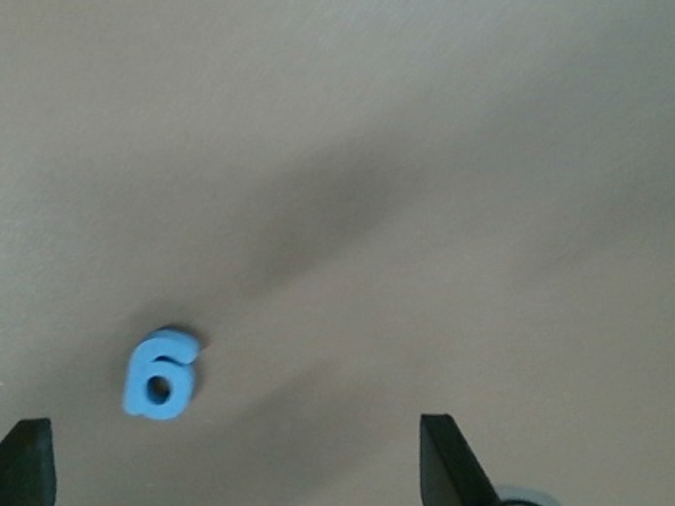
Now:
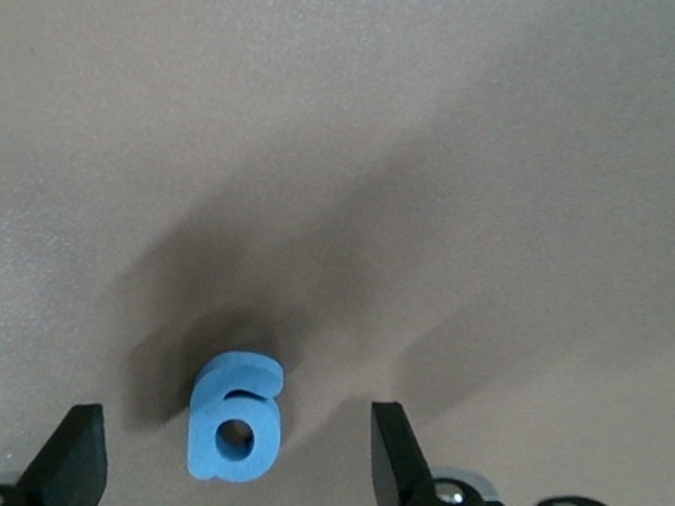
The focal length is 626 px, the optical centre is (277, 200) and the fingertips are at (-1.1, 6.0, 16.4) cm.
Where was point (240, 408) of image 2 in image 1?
[164, 369]
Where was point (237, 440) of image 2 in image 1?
[160, 390]
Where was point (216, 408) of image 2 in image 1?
[147, 367]
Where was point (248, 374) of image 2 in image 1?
[172, 346]
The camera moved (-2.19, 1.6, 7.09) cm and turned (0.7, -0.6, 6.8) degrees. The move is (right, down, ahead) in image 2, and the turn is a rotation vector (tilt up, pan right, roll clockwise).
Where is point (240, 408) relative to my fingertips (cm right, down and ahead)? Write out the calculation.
Same point in image 1: (164, 369)
Lens distortion: small
With the camera's turn undone = (164, 369) rotated by (-0.7, 0.6, -6.8) degrees = (192, 389)
Shift in x = 192 − 240 = -48 px
Pixels from centre = 192 − 277 = -85 px
Depth = (focal length × move right − pixels from centre × move ahead) / shift = (626 × (-2.19) − (-85) × 7.09) / (-48) = (-1370.94 − (-602.65)) / (-48) = -768.29 / (-48) = 16.0 cm
Right of the camera = (x − centre x) × depth / focal length = (240 − 277) × 16.0 / 626 = -0.9 cm
Down from the camera = (y − centre y) × depth / focal length = (408 − 200) × 16.0 / 626 = 5.3 cm
Offset = (right, down, depth) − fingertips = (-0.9, 5.3, 16.0) − (-1.1, 6.0, 16.4) = (0.2, -0.7, -0.4) cm
Is that point where the fingertips would close? yes
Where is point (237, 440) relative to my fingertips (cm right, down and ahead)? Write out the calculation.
Same point in image 1: (160, 390)
Lens distortion: small
With the camera's turn undone = (160, 390) rotated by (-0.7, 0.6, -6.8) degrees = (190, 410)
Shift in x = 190 − 237 = -47 px
Pixels from centre = 190 − 277 = -87 px
Depth = (focal length × move right − pixels from centre × move ahead) / shift = (626 × (-2.19) − (-87) × 7.09) / (-47) = (-1370.94 − (-616.83)) / (-47) = -754.11 / (-47) = 16.0 cm
Right of the camera = (x − centre x) × depth / focal length = (237 − 277) × 16.0 / 626 = -1.0 cm
Down from the camera = (y − centre y) × depth / focal length = (440 − 200) × 16.0 / 626 = 6.1 cm
Offset = (right, down, depth) − fingertips = (-1.0, 6.1, 16.0) − (-1.1, 6.0, 16.4) = (0.1, 0.1, -0.4) cm
Is that point where the fingertips would close? yes
